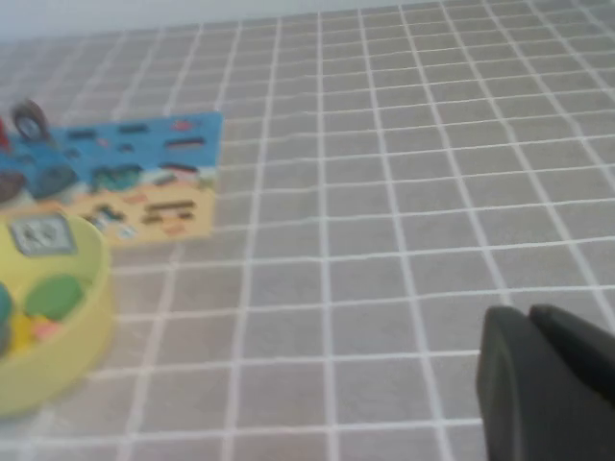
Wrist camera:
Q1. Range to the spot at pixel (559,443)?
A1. around 6.7 centimetres

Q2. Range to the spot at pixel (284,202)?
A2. around 40.5 centimetres

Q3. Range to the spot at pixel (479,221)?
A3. around 36.2 centimetres

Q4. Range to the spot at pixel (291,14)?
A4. around 71.3 centimetres

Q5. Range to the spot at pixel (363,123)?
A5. around 47.9 centimetres

